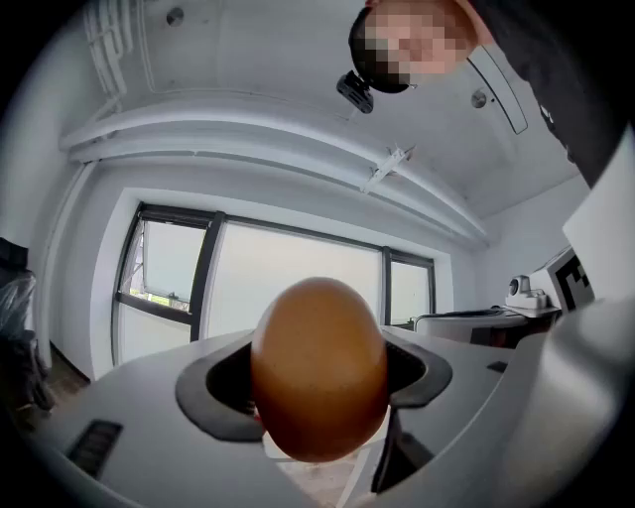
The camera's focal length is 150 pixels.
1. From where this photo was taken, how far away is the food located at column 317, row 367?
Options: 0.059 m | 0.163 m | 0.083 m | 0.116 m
0.059 m
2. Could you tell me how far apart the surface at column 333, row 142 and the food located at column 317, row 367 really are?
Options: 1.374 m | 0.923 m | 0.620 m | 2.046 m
0.923 m
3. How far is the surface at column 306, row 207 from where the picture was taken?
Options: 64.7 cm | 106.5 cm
106.5 cm
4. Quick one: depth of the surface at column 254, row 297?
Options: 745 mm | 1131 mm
1131 mm
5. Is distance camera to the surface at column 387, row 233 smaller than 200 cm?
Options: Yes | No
Yes
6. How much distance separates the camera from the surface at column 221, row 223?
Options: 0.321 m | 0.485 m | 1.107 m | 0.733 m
1.107 m
